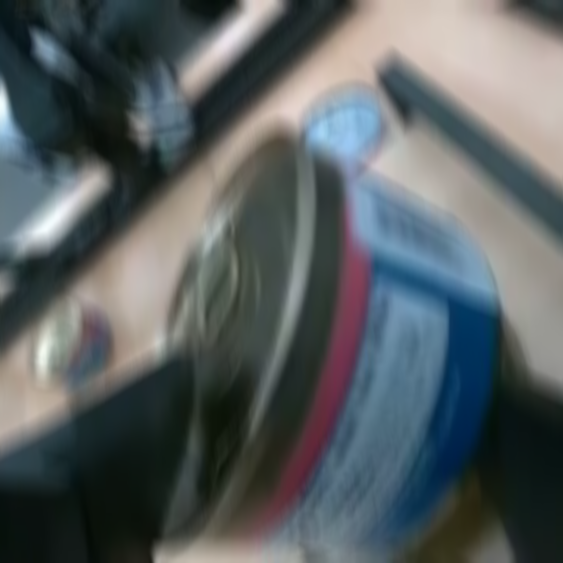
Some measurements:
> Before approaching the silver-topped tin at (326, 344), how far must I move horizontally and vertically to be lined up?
0 centimeters to the left; 2 centimeters up
